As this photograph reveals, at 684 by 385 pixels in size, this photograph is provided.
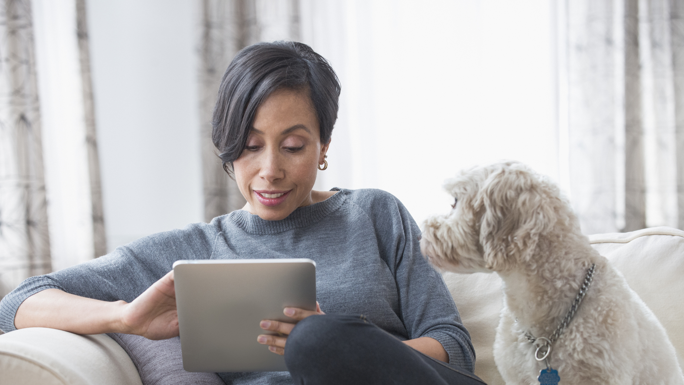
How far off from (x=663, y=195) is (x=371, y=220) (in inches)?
91.6

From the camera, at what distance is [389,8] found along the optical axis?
2.75m

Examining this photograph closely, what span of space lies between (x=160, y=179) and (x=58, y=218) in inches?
25.0

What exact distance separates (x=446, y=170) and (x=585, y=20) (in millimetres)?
1166

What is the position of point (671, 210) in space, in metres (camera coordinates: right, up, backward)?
(1.93, -0.11, -2.71)

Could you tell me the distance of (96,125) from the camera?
2.71 metres

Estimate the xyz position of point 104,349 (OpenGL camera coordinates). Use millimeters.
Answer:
(-528, -349, -1024)

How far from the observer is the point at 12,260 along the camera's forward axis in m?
2.59

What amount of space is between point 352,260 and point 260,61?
548 millimetres

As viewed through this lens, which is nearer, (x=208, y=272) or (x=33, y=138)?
(x=208, y=272)

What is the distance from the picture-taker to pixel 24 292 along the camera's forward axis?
1045 millimetres

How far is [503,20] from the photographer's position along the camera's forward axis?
107 inches

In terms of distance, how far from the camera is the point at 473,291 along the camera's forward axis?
1.38 m

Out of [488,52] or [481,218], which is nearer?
[481,218]

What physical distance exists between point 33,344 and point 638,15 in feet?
10.5

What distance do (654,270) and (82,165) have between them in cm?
281

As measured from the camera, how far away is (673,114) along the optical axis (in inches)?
106

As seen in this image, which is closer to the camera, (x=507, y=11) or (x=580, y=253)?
(x=580, y=253)

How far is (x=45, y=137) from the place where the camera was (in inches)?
106

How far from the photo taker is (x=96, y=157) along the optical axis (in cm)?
270

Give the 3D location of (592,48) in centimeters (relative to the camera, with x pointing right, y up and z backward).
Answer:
(145, 83, -267)
